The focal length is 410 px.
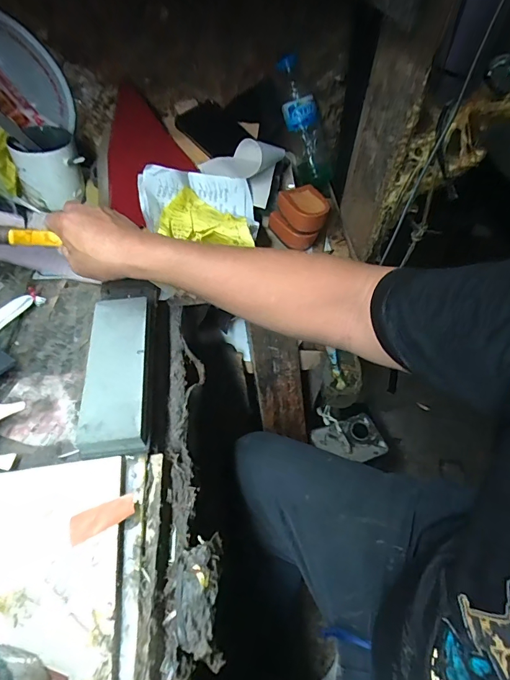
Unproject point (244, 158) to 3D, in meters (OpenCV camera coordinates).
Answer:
(-0.016, -0.259, 0.583)

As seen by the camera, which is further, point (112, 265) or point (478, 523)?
point (112, 265)

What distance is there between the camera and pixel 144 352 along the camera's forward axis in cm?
43.0

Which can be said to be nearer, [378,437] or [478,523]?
[478,523]

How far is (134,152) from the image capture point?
25.75 inches

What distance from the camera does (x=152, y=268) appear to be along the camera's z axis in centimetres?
40.3

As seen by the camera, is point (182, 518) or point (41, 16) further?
point (41, 16)

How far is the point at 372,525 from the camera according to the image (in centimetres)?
50.3

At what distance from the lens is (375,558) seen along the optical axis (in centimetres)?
47.7

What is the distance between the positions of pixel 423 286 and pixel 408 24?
272 mm

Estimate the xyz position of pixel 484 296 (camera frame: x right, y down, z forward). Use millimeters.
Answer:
(153, -29, 272)

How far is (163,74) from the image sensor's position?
0.60m

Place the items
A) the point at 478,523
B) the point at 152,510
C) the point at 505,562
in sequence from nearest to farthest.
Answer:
the point at 505,562, the point at 478,523, the point at 152,510

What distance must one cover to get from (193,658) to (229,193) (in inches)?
20.14

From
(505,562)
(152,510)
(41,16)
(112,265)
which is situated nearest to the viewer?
(505,562)

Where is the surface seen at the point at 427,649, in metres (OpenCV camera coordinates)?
(0.129, 0.231, 0.305)

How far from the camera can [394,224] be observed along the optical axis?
0.54 meters

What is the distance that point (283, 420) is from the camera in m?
0.82

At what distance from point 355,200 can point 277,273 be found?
27.7cm

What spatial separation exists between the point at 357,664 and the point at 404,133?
1.865 feet

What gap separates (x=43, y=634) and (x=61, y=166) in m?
0.54

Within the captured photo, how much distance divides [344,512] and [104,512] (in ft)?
1.01

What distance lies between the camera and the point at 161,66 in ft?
1.94
